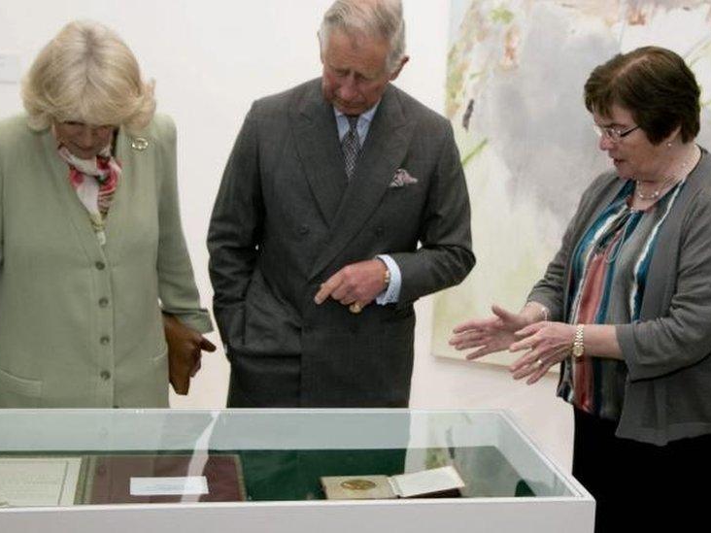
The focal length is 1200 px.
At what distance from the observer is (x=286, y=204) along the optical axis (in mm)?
3040

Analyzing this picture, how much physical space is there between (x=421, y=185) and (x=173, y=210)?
2.06 ft

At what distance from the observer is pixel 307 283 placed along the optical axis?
120 inches

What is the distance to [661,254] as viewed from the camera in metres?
2.75

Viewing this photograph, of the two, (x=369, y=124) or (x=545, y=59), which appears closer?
(x=369, y=124)

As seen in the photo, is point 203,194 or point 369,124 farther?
point 203,194

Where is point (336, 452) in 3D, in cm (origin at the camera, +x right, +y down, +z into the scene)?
(-4, 36, 232)

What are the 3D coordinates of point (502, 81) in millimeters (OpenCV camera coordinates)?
(556, -701, 4557)

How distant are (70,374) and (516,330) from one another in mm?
1067

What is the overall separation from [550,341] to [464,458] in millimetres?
542

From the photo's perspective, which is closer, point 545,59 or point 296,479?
point 296,479

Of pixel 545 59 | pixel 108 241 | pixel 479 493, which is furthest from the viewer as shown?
pixel 545 59

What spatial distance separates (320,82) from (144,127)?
2.05ft

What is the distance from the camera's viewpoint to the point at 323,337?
3050 mm

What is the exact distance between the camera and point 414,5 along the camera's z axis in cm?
472

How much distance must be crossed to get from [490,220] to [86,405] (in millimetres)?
2248

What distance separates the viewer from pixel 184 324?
309 cm

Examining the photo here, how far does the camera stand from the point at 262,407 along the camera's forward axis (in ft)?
10.3

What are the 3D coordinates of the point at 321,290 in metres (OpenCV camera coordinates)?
(-0.08, 0.06, 2.94)

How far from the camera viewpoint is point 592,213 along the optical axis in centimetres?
300

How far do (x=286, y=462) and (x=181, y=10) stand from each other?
3094mm

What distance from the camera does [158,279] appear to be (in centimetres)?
303

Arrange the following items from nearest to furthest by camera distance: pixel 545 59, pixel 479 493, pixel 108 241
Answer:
pixel 479 493 → pixel 108 241 → pixel 545 59
